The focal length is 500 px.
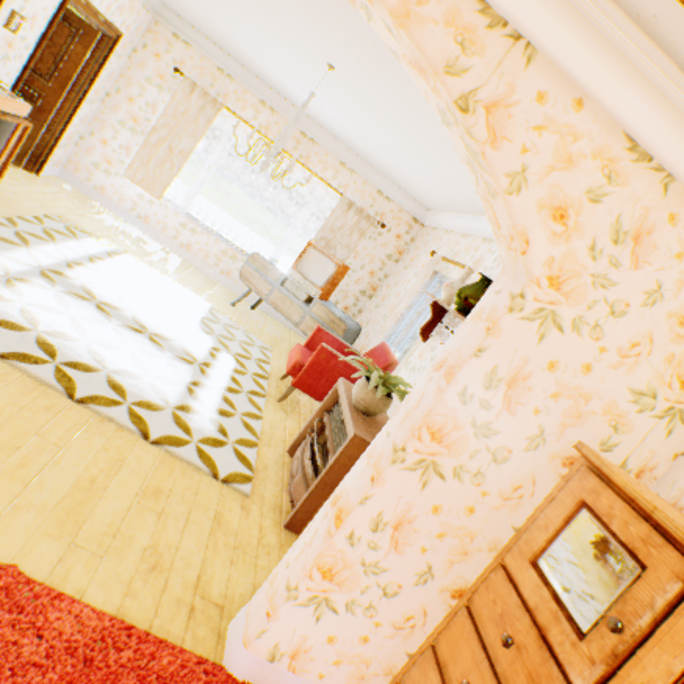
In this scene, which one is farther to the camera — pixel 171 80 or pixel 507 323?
pixel 171 80

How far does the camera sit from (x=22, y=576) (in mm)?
2219

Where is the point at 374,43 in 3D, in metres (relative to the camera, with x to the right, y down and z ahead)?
(0.23, -2.12, 3.45)

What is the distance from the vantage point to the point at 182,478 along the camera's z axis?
3.52m

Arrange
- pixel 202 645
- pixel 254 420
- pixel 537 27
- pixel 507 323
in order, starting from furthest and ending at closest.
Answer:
pixel 254 420 → pixel 202 645 → pixel 507 323 → pixel 537 27

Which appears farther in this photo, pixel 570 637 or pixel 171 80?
pixel 171 80

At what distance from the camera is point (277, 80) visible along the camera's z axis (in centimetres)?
711

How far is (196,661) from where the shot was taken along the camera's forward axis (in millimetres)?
2389

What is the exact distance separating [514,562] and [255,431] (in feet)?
10.5

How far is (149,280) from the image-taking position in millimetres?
6571

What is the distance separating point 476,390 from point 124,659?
73.5 inches

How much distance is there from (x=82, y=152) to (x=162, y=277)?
2976 mm

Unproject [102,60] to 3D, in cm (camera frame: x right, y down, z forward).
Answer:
(-343, -406, 712)

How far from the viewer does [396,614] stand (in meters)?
2.45

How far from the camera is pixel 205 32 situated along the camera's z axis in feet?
24.3

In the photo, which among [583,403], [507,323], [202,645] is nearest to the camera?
[507,323]

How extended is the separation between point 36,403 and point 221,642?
6.10ft

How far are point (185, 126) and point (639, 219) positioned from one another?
772 cm

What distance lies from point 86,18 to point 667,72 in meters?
7.09

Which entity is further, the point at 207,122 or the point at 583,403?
the point at 207,122

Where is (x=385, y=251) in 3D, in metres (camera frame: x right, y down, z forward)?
(0.80, -1.65, 8.98)

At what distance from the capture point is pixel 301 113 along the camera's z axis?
4.75m

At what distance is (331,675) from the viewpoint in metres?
2.52
